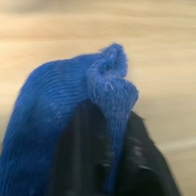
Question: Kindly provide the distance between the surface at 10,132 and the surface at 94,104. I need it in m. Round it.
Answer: 0.04 m

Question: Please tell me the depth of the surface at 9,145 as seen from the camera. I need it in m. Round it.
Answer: 0.09 m

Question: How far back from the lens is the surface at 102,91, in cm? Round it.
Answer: 9 cm

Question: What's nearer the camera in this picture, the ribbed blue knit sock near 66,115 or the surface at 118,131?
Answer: the surface at 118,131

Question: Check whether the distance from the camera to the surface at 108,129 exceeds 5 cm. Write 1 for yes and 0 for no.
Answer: 1

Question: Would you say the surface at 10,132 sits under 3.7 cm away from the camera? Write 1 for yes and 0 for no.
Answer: 0

